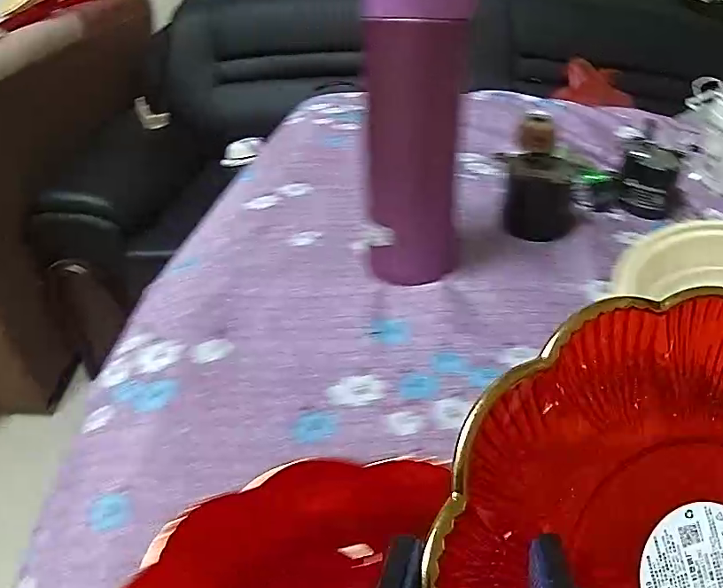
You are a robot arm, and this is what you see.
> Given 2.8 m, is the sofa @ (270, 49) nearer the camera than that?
Yes.
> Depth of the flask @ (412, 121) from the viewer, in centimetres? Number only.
31.3
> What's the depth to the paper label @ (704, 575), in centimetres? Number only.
11.3
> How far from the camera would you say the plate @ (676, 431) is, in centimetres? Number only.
13.5
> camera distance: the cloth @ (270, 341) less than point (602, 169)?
Yes.
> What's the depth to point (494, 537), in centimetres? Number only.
11.7
